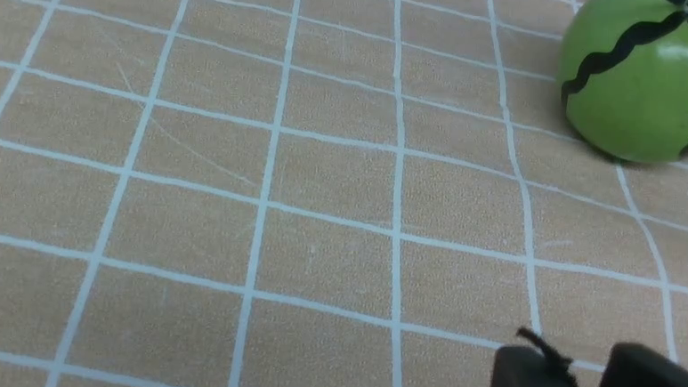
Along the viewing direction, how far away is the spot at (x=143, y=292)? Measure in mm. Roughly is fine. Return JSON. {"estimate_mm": 233}
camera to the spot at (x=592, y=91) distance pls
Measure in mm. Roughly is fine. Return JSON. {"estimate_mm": 323}
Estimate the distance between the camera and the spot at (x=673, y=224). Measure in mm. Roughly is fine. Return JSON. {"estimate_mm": 329}
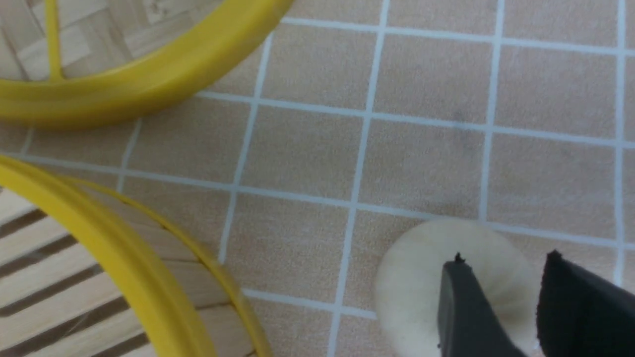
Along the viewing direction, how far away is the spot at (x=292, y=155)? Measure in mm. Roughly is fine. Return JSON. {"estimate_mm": 182}
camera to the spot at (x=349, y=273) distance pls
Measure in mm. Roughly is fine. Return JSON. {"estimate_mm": 168}
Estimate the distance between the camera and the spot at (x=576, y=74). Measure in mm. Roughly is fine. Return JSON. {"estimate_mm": 177}
